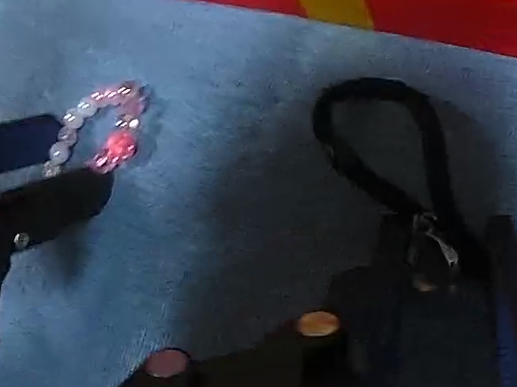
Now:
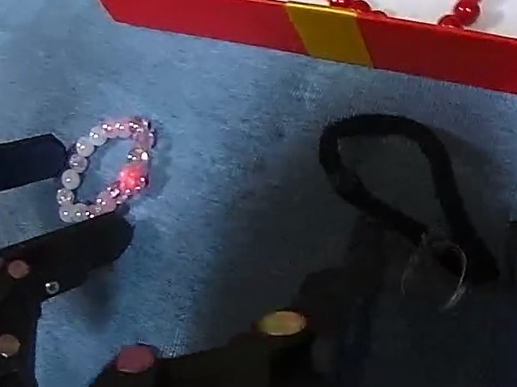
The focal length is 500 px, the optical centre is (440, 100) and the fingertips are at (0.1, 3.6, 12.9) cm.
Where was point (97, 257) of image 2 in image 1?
[71, 214]
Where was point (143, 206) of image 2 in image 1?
[129, 175]
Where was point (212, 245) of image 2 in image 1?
[203, 216]
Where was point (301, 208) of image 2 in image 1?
[297, 177]
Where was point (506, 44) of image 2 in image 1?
[516, 2]
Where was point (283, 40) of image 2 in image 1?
[280, 0]
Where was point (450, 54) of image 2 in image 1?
[457, 14]
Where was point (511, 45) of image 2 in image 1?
out of view
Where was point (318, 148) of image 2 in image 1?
[313, 115]
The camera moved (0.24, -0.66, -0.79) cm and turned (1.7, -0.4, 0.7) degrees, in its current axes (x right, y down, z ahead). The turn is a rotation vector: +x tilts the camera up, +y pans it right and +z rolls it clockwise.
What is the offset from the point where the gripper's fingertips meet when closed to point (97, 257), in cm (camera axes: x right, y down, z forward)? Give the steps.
In image 1: (71, 214)
Lens distortion: too large to triangulate
Depth ~ 12.9 cm
Right of the camera ~ -11.2 cm
Down from the camera ~ 5.1 cm
From the fingertips = (right, down, depth) - fingertips = (-11.2, 5.1, 12.9) - (0.1, 3.6, 12.9) = (-11.3, 1.5, 0.0) cm
Between the fingers? no
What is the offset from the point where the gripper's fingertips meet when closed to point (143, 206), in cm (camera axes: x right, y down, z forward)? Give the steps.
In image 1: (129, 175)
Lens distortion: too large to triangulate
Depth ~ 14.9 cm
Right of the camera ~ -10.4 cm
Down from the camera ~ 3.7 cm
From the fingertips = (right, down, depth) - fingertips = (-10.4, 3.7, 14.9) - (0.1, 3.6, 12.9) = (-10.5, 0.1, 2.0) cm
Between the fingers? no
